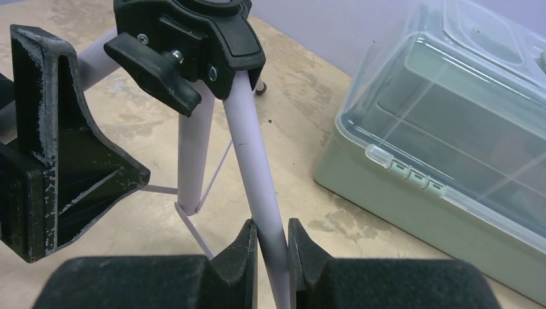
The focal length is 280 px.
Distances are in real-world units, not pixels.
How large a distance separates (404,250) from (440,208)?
89 mm

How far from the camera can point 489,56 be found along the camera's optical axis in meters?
0.218

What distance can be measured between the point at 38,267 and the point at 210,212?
15.0 centimetres

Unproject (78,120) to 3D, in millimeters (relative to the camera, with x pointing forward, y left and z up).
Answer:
(121, 87, 16)

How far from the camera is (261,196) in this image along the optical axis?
0.122 m

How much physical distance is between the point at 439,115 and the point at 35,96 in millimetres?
266

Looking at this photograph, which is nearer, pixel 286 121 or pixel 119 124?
pixel 119 124

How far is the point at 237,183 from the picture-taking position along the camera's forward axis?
33.7 cm

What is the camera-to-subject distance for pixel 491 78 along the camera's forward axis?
21.2 cm

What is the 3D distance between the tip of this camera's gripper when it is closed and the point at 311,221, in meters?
0.198

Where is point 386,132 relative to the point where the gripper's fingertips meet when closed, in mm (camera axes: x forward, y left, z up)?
(119, -106, 60)

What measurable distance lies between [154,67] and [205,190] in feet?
0.766

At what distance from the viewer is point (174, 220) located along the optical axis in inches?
11.38

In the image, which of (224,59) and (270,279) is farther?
(270,279)

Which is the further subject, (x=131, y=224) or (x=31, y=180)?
(x=131, y=224)

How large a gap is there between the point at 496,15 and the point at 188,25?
35.8 cm

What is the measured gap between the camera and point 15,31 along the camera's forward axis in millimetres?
96

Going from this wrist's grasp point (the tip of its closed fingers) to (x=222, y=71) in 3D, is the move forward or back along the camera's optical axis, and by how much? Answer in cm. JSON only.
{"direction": "back", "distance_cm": 4.2}

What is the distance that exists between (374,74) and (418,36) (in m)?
0.048

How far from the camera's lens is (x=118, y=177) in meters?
0.166

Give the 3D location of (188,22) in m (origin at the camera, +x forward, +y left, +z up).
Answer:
(0.102, 0.033, 0.050)

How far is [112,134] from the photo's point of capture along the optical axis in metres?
0.326

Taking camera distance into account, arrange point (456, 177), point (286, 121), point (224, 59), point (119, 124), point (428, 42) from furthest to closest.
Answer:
point (286, 121)
point (119, 124)
point (456, 177)
point (428, 42)
point (224, 59)

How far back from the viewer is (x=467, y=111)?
0.227m

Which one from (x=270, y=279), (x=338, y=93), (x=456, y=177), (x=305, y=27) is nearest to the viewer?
(x=270, y=279)

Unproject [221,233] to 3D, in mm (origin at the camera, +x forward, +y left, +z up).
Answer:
(295, 60, -80)

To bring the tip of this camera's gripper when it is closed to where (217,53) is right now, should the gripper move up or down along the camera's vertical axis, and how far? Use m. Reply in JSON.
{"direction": "up", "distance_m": 0.074}
